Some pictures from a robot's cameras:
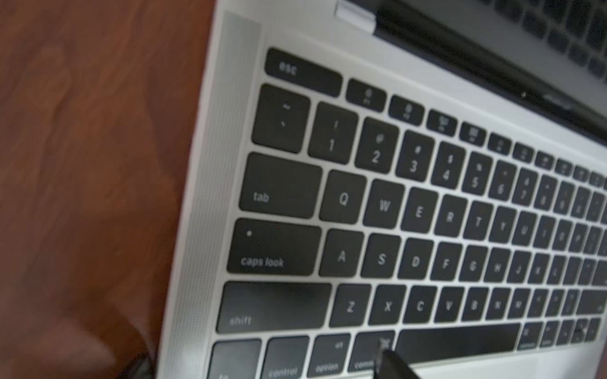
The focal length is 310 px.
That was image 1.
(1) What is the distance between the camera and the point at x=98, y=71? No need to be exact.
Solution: I'd say 7 centimeters.
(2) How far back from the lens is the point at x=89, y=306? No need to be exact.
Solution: The point at x=89, y=306 sits about 8 centimeters away.
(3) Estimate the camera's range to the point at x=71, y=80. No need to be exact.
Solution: I'd estimate 7 centimeters.
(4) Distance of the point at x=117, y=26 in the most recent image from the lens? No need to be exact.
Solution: Close to 7 centimeters.
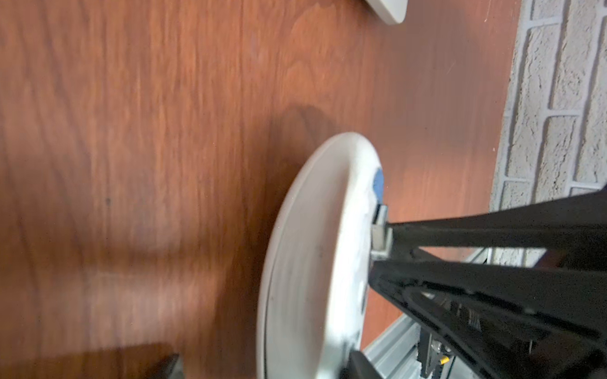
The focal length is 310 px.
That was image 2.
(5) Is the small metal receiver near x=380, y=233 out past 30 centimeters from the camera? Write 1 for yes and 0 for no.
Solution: 0
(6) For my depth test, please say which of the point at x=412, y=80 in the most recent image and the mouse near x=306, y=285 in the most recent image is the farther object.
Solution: The point at x=412, y=80 in the most recent image, I'd say.
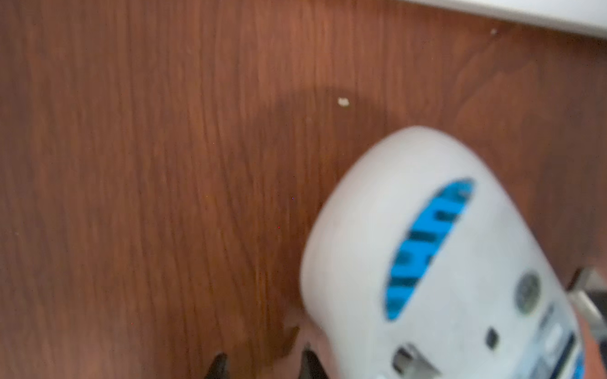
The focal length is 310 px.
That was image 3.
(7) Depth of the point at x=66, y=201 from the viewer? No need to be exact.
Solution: It's roughly 9 centimeters from the lens.
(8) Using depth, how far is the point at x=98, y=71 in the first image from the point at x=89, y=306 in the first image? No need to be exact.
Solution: About 6 centimeters apart.
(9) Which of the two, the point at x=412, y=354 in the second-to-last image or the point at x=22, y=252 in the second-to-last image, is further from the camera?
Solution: The farther one is the point at x=412, y=354 in the second-to-last image.
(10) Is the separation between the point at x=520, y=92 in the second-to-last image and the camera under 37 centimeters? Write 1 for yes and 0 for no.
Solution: 0
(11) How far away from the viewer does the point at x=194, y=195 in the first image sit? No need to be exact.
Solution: It's roughly 8 centimeters from the lens.
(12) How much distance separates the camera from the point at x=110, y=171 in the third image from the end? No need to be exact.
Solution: I'd say 8 centimeters.
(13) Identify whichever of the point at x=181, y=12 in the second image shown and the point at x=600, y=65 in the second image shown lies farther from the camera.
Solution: It's the point at x=600, y=65 in the second image shown.
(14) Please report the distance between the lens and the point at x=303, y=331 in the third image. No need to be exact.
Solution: Close to 11 centimeters.
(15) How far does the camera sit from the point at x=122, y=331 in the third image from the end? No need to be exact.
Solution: The depth is 9 centimeters.
